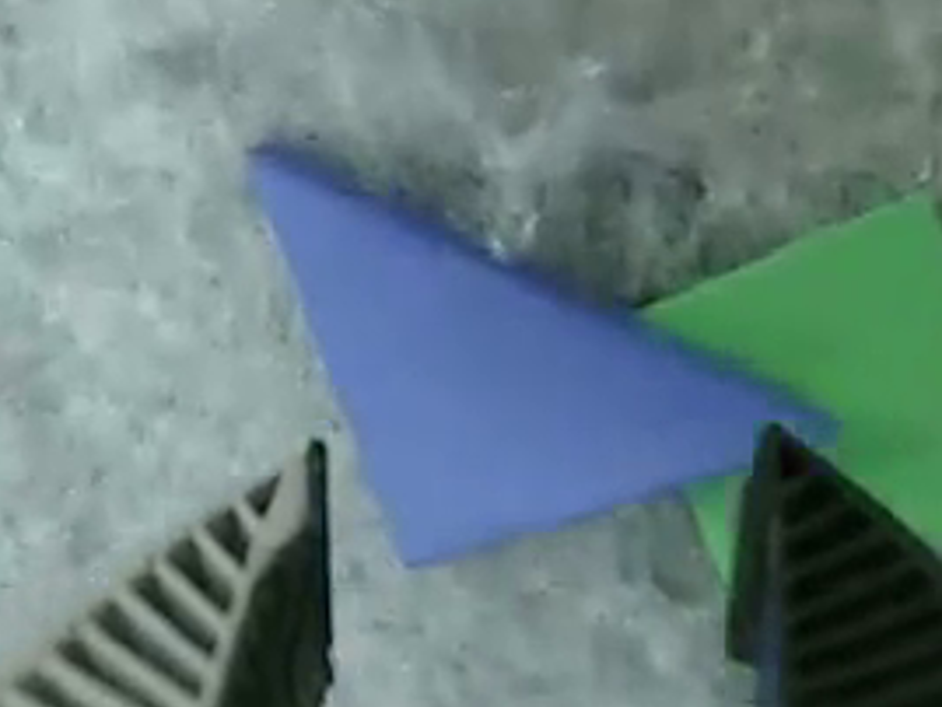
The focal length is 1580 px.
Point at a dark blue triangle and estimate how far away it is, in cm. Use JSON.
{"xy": [513, 407], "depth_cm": 16.3}
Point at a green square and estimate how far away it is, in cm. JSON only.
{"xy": [863, 320], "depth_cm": 16.5}
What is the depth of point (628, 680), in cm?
17.8
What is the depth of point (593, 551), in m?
0.18
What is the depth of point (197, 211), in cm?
17.9
